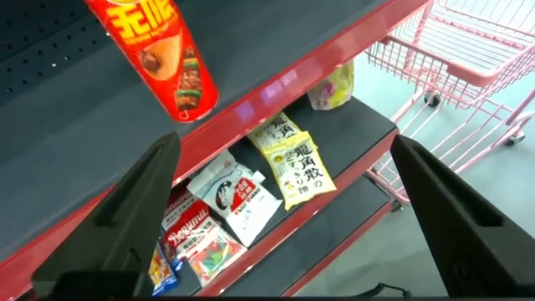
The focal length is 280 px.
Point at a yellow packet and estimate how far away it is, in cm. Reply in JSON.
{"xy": [303, 170], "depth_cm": 70.1}
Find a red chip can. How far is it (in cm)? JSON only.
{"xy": [164, 62], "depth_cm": 25.6}
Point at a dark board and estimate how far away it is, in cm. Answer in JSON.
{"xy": [75, 143], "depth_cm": 35.6}
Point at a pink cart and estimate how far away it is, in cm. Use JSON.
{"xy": [456, 68], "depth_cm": 55.7}
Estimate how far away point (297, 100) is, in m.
0.858
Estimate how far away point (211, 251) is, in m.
0.646
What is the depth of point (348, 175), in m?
0.716
